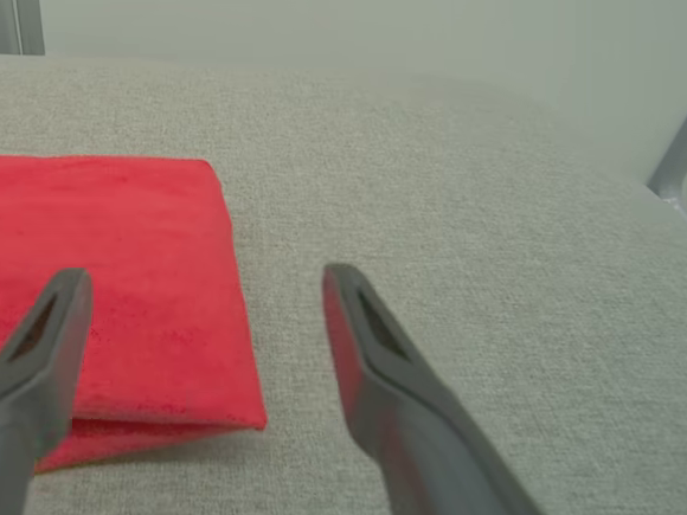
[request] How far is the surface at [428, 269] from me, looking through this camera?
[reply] The depth is 288 mm.
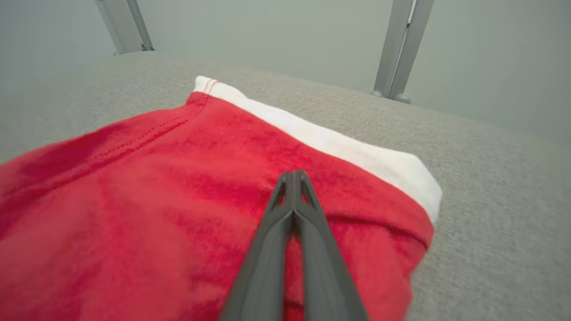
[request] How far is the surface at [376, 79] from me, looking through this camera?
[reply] The depth is 545 mm.
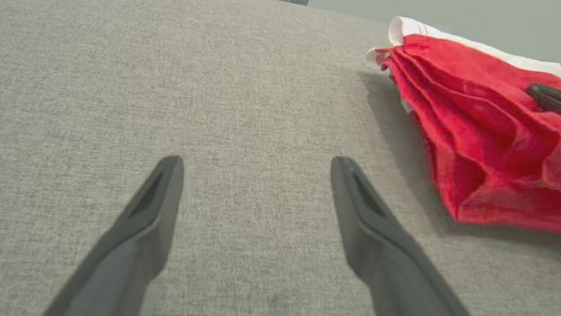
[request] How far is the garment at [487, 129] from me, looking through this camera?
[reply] The depth is 209 mm.
